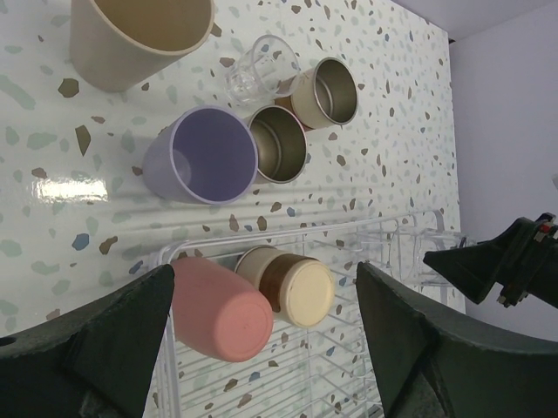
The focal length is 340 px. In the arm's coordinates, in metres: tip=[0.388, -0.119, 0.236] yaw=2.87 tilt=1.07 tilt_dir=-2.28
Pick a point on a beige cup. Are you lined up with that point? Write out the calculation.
Beige cup: pixel (125, 41)
Where the gripper would land, going straight down: (128, 249)
Error right in the image: about -0.039 m
Error up in the image: about 0.132 m
Image right, in the arm's axes = (cos(yaw), sin(yaw)) = (cos(2.87), sin(2.87)) = (-0.963, 0.268)
Image up, in the arm's axes = (-sin(yaw), cos(yaw)) = (-0.268, -0.963)
Move = error right * image right + error up * image up = -0.039 * (-0.963, 0.268) + 0.132 * (-0.268, -0.963) = (0.002, -0.138) m
Goal = tip + move = (0.388, -0.119) + (0.002, -0.138) = (0.390, -0.257) m
Distance to move = sqrt(0.002^2 + (-0.138)^2) = 0.138 m
Lined up (within 0.02 m)? 0.138 >= 0.02, so no
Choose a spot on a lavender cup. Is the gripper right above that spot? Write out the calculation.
Lavender cup: pixel (202, 160)
Where the gripper would land, going straight down: (128, 249)
Error right in the image: about 0.060 m
Error up in the image: about 0.088 m
Image right, in the arm's axes = (cos(yaw), sin(yaw)) = (cos(2.87), sin(2.87)) = (-0.963, 0.268)
Image up, in the arm's axes = (-sin(yaw), cos(yaw)) = (-0.268, -0.963)
Move = error right * image right + error up * image up = 0.060 * (-0.963, 0.268) + 0.088 * (-0.268, -0.963) = (-0.081, -0.069) m
Goal = tip + move = (0.388, -0.119) + (-0.081, -0.069) = (0.307, -0.188) m
Distance to move = sqrt((-0.081)^2 + (-0.069)^2) = 0.106 m
Lined up (within 0.02 m)? 0.106 >= 0.02, so no
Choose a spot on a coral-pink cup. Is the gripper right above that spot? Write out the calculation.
Coral-pink cup: pixel (223, 318)
Where the gripper would land, going straight down: (128, 249)
Error right in the image: about 0.032 m
Error up in the image: about -0.044 m
Image right, in the arm's axes = (cos(yaw), sin(yaw)) = (cos(2.87), sin(2.87)) = (-0.963, 0.268)
Image up, in the arm's axes = (-sin(yaw), cos(yaw)) = (-0.268, -0.963)
Move = error right * image right + error up * image up = 0.032 * (-0.963, 0.268) + (-0.044) * (-0.268, -0.963) = (-0.019, 0.051) m
Goal = tip + move = (0.388, -0.119) + (-0.019, 0.051) = (0.369, -0.068) m
Distance to move = sqrt((-0.019)^2 + 0.051^2) = 0.054 m
Lined up (within 0.02 m)? 0.054 >= 0.02, so no
